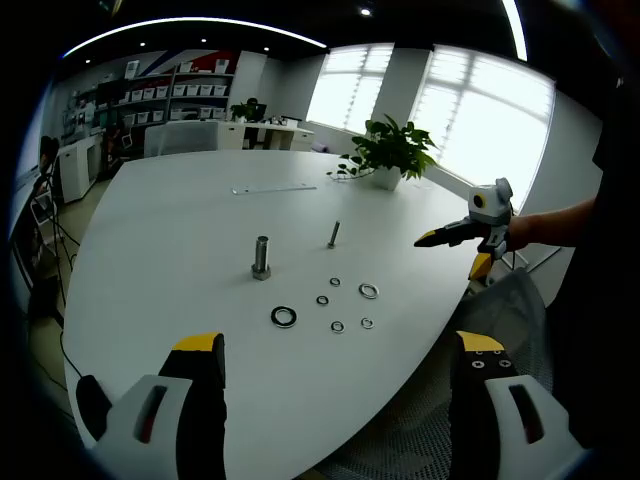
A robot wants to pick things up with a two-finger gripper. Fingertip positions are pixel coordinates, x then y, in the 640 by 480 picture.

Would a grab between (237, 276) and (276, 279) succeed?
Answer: No

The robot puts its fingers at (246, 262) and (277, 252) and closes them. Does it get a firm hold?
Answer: Yes

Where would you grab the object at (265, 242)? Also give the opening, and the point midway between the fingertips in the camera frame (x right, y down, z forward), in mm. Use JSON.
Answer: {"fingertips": [[248, 251], [275, 262]], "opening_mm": 46, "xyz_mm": [-103, 18, 298]}

